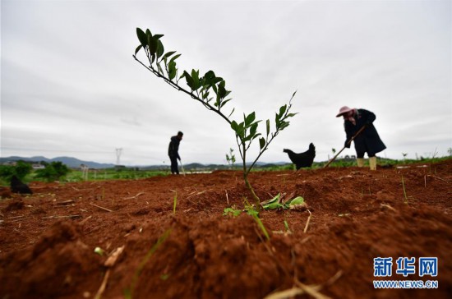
the black and white chicken located at (302, 157) width (real): 0.18 metres
the black and white chicken located at (302, 157) observed depth: 3.13 metres
